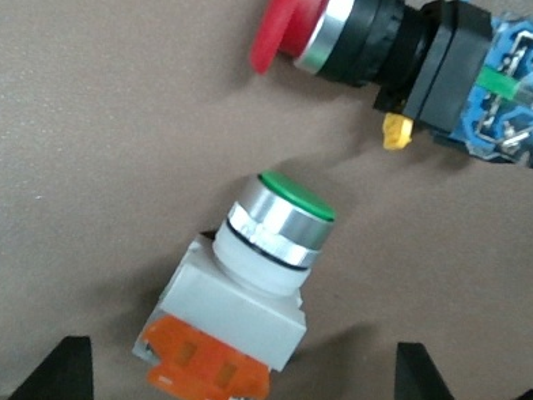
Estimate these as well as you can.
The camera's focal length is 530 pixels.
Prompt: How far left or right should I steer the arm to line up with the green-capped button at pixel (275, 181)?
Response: right 1.0cm

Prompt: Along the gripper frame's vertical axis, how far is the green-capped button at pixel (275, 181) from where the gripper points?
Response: up 6.2cm

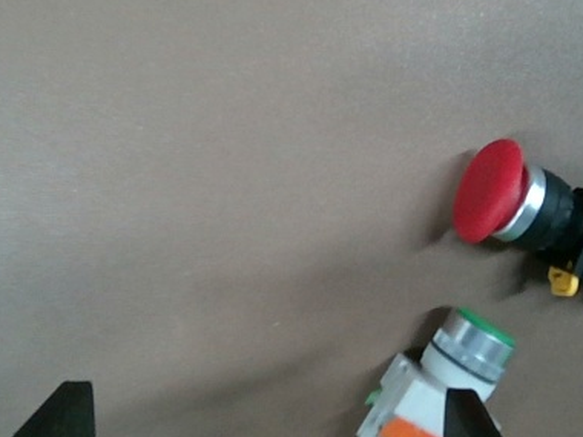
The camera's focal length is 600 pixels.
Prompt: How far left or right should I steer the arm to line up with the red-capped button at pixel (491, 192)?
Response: right 7.2cm

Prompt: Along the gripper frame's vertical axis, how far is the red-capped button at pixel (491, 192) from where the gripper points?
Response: up 6.1cm

